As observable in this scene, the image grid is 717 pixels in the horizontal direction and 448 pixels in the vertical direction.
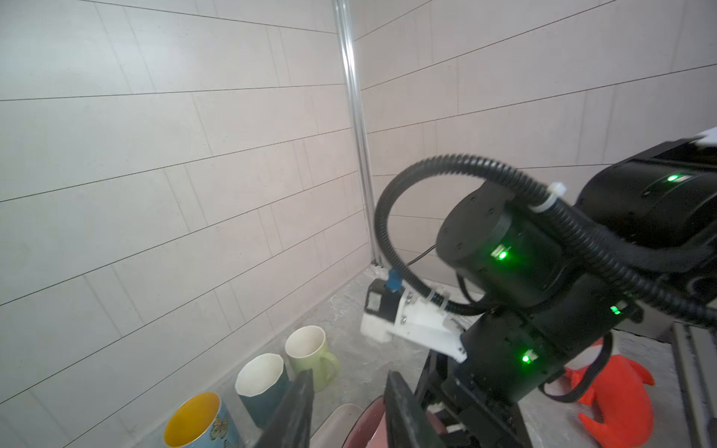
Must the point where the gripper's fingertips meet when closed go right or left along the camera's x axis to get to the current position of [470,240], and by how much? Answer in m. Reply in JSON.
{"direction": "right", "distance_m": 0.079}

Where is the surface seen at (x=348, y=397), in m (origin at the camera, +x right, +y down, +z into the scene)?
(0.005, 0.295, 0.497)

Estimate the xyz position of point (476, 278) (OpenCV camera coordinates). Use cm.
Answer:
(8.4, 2.5, 16.2)

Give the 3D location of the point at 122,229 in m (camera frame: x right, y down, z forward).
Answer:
(-0.414, -0.016, 0.462)

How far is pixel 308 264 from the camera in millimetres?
783

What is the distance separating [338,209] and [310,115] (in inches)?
11.07

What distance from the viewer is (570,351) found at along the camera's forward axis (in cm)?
16.8

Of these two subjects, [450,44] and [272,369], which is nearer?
[272,369]

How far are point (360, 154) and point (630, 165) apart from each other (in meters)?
0.743

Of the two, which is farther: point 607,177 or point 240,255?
point 240,255

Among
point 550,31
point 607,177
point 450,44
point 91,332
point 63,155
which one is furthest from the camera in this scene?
point 450,44

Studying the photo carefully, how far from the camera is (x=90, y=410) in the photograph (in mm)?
457

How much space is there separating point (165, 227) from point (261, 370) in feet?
1.080

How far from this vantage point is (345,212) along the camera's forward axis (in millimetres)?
869

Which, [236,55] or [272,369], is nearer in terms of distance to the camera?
[272,369]

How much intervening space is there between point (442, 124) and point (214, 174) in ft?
1.930

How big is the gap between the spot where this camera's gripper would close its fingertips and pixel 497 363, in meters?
0.153

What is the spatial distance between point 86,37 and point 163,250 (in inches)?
13.66

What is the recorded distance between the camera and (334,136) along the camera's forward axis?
2.593ft

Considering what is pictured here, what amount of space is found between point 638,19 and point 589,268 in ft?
1.846

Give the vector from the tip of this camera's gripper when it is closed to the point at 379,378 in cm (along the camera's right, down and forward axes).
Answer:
(7.0, 22.2, 42.5)

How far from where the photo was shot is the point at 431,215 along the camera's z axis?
31.07 inches

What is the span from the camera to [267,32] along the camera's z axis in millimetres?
605

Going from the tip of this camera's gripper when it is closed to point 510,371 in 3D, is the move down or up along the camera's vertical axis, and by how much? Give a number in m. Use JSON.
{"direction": "down", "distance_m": 0.041}

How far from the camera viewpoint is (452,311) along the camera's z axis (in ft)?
0.720

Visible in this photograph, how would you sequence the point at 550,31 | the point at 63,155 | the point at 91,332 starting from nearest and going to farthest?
1. the point at 63,155
2. the point at 91,332
3. the point at 550,31

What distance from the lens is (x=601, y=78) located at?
0.464m
